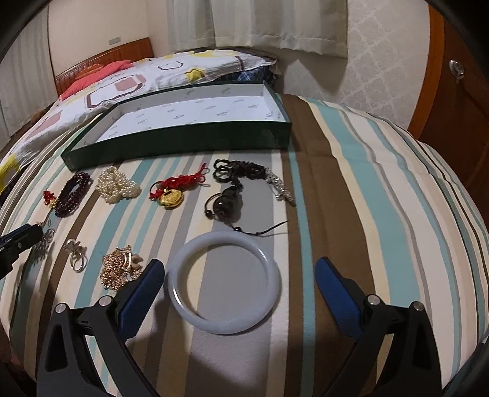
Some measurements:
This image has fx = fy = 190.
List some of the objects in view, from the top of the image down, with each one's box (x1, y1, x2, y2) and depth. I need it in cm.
- black beaded pendant necklace: [204, 159, 294, 236], 13.7 cm
- red cord gold pendant: [149, 163, 208, 209], 15.6 cm
- white pearl bracelet: [95, 166, 142, 204], 15.6 cm
- silver chain: [265, 167, 295, 205], 15.1 cm
- pale jade bangle: [168, 231, 279, 335], 9.4 cm
- rose gold chain jewelry: [100, 245, 142, 292], 11.3 cm

